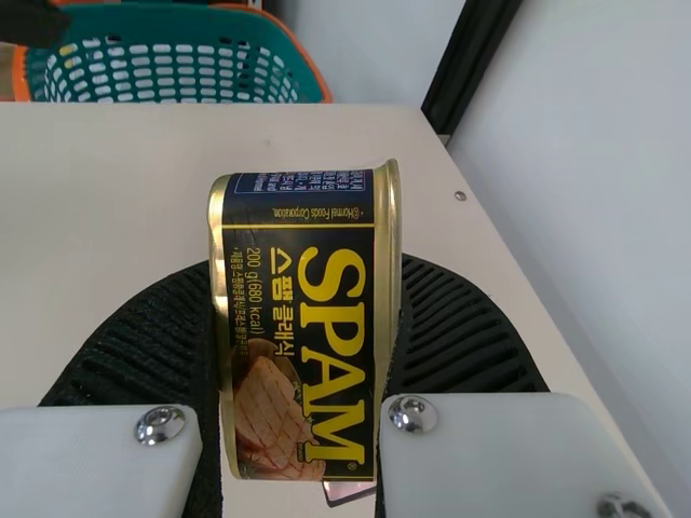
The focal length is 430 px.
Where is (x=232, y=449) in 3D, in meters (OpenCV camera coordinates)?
(-0.028, 0.047, 0.104)

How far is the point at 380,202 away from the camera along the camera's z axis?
0.09 meters

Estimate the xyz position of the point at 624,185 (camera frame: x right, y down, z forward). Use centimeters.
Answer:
(24.6, -6.5, 37.2)

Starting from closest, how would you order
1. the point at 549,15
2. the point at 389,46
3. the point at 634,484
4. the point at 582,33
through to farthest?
the point at 634,484, the point at 582,33, the point at 549,15, the point at 389,46

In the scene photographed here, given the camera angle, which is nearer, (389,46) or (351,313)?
(351,313)

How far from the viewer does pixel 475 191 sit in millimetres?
557

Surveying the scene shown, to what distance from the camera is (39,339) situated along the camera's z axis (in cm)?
29.6

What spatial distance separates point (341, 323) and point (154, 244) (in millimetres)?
311

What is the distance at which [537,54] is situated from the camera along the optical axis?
445mm

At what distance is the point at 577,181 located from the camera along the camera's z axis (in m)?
0.41

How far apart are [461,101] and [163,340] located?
1.780ft

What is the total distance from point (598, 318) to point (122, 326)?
42.9cm

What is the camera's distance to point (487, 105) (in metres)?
0.52

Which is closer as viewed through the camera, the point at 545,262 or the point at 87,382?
the point at 87,382

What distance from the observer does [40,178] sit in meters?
0.38

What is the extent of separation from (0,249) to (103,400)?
35.1 cm

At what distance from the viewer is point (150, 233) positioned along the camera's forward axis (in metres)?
0.37

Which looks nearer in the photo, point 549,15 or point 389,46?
point 549,15

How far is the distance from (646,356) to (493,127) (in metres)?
0.30

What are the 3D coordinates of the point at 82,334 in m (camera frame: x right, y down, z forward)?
(-0.191, 0.055, 0.304)

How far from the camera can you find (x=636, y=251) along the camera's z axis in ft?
1.20

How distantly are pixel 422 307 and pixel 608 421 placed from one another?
341 millimetres

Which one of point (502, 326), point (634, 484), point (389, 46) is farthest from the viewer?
point (389, 46)
